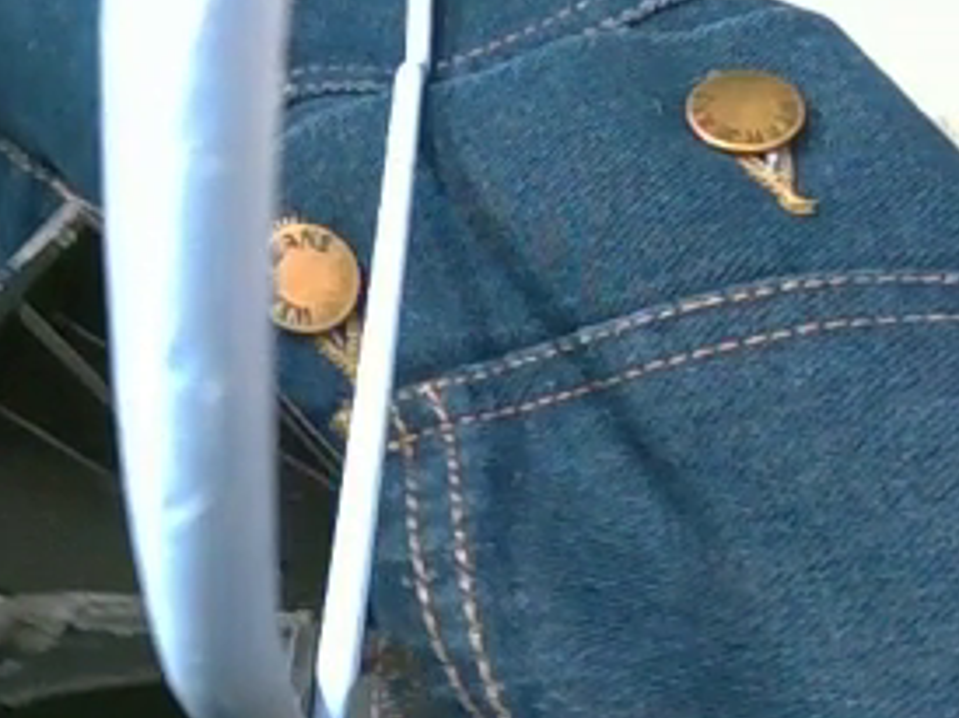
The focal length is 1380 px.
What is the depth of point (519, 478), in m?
0.19
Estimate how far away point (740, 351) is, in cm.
18.5
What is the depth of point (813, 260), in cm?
18.8
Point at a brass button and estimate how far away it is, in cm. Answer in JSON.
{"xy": [743, 110], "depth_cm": 20.2}
